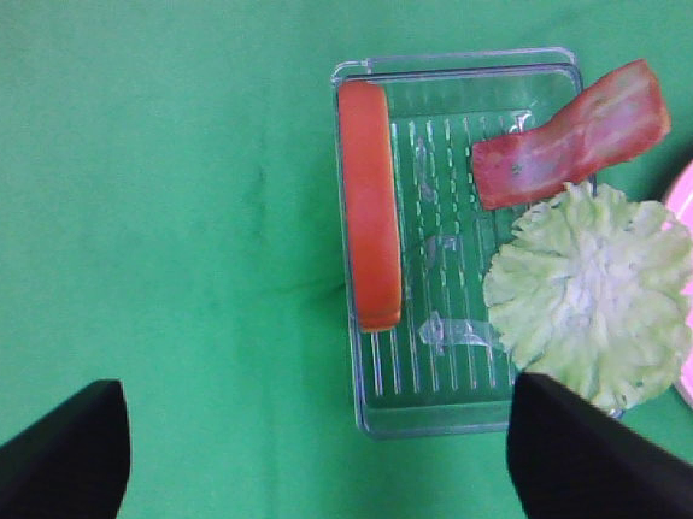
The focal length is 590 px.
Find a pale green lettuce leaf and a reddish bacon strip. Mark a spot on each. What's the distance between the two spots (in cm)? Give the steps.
Pale green lettuce leaf: pixel (591, 290), depth ≈ 31.1 cm
Reddish bacon strip: pixel (571, 135), depth ≈ 32.1 cm
Difference across the image ≈ 8.3 cm
Depth difference = 32.1 - 31.1 = 1.0 cm
Total distance = sqrt(difference across the image^2 + depth difference^2) = sqrt(8.3^2 + 1.0^2) = 8.4 cm
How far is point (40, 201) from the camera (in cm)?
35.0
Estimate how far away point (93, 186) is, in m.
0.352
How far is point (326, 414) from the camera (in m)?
0.342
